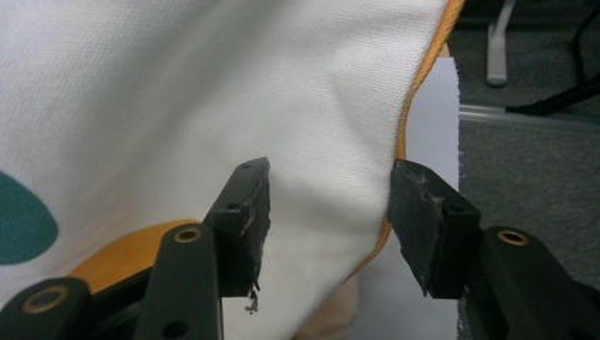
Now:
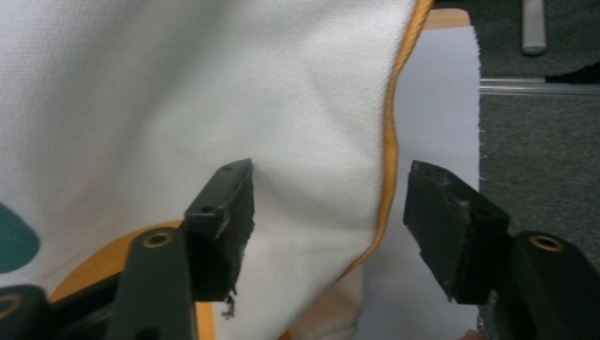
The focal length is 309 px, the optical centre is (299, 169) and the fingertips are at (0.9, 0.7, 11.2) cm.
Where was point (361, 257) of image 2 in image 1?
[366, 259]
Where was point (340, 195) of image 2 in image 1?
[350, 199]
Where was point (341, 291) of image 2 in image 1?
[339, 299]
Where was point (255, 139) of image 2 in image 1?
[275, 141]
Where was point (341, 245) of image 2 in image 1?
[348, 249]
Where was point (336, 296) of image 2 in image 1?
[335, 303]
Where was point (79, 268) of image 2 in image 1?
[84, 263]
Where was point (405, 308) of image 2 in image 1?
[395, 313]
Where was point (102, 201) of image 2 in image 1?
[121, 198]
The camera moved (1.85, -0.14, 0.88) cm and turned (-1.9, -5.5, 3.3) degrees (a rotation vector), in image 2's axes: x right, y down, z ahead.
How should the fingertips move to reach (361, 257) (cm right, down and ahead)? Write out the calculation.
In image 1: (366, 259)
Lens distortion: small
Corrected for the turn = (366, 259) rotated by (1.9, 5.5, -3.3) degrees = (402, 245)
Disparity in x = 402 − 361 = 41 px
Pixels from centre = 402 − 299 = 103 px
Depth = (focal length × move right − pixels from centre × move ahead) / disparity = (309 × 1.85 − 103 × 0.88) / 41 = (571.65 − 90.64) / 41 = 481.01 / 41 = 11.7 cm
Right of the camera = (x − centre x) × depth / focal length = (361 − 299) × 11.7 / 309 = 2.3 cm
Down from the camera = (y − centre y) × depth / focal length = (257 − 169) × 11.7 / 309 = 3.3 cm
From the fingertips = (right, down, depth) − fingertips = (2.3, 3.3, 11.7) − (0.9, 0.7, 11.2) = (1.4, 2.6, 0.5) cm
Would closing now pinch that exact spot? no
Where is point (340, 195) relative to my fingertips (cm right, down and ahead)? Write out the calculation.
In image 1: (350, 199)
Lens distortion: small
Corrected for the turn = (350, 199) rotated by (1.9, 5.5, -3.3) degrees = (382, 185)
Disparity in x = 382 − 340 = 42 px
Pixels from centre = 382 − 299 = 83 px
Depth = (focal length × move right − pixels from centre × move ahead) / disparity = (309 × 1.85 − 83 × 0.88) / 42 = (571.65 − 73.04) / 42 = 498.61 / 42 = 11.9 cm
Right of the camera = (x − centre x) × depth / focal length = (340 − 299) × 11.9 / 309 = 1.6 cm
Down from the camera = (y − centre y) × depth / focal length = (195 − 169) × 11.9 / 309 = 1.0 cm
From the fingertips = (right, down, depth) − fingertips = (1.6, 1.0, 11.9) − (0.9, 0.7, 11.2) = (0.7, 0.3, 0.7) cm
Would closing now pinch that exact spot? maybe
